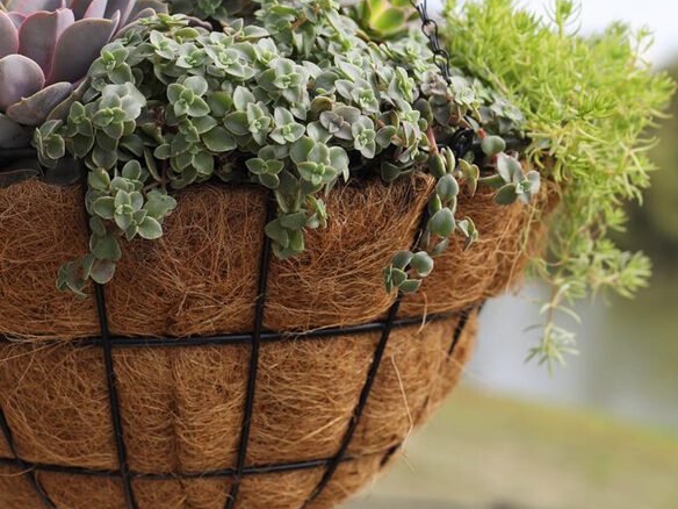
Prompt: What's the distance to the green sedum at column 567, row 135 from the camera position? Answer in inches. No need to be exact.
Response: 31 in

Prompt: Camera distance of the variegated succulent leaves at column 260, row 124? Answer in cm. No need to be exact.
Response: 71 cm

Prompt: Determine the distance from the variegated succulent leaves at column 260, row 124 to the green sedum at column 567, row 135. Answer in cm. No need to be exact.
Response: 16 cm

